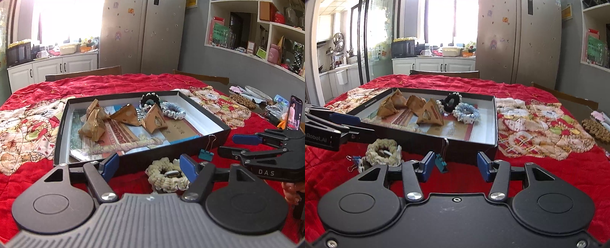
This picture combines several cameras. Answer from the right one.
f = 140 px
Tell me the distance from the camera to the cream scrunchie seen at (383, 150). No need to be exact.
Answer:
Around 20cm
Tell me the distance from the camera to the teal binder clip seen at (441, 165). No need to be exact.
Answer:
Around 19cm
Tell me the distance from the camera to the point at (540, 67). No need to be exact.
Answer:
Around 121cm
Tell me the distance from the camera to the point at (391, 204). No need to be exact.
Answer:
Around 5cm
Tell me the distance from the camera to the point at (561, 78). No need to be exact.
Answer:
Around 117cm
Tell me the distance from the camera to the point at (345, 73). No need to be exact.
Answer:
Around 210cm
